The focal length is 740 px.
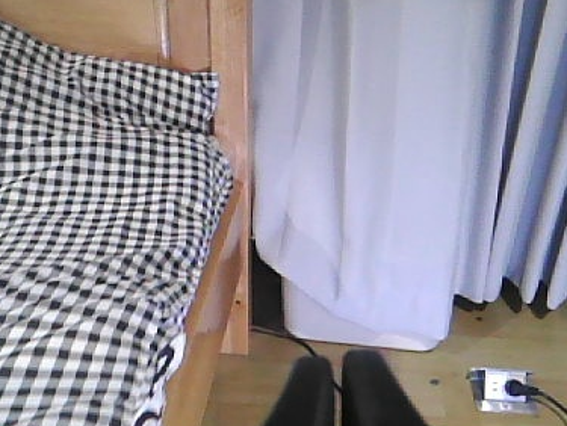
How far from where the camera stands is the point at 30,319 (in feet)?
2.35

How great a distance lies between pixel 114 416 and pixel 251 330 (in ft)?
3.18

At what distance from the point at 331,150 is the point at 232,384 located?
0.50 m

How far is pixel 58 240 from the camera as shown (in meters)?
0.91

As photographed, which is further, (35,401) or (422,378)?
(422,378)

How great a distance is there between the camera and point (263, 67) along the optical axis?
133.5cm

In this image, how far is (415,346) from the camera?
5.047 feet

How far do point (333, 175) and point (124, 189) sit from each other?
0.46 meters

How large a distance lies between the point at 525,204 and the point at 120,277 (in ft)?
3.33

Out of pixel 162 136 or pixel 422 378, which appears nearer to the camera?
pixel 162 136

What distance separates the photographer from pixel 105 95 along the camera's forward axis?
3.948ft

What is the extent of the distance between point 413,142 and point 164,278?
0.64 metres

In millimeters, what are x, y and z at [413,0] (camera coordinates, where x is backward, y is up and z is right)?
(-1266, 361, 221)

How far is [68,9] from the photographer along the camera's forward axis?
122.7 cm

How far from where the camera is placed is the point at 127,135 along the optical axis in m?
1.11

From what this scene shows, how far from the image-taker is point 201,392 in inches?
41.46

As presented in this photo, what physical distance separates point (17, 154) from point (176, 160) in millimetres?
213

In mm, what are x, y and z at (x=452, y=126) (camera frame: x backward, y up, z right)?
(-1334, 157, 305)

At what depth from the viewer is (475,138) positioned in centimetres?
140.3

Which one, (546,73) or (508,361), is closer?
(546,73)

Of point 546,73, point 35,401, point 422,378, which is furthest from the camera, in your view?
point 422,378

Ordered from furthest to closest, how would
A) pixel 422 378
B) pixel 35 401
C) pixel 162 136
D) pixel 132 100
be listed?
pixel 422 378 → pixel 132 100 → pixel 162 136 → pixel 35 401

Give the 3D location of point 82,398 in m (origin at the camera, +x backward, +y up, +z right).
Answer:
(-0.641, -0.155, -0.167)
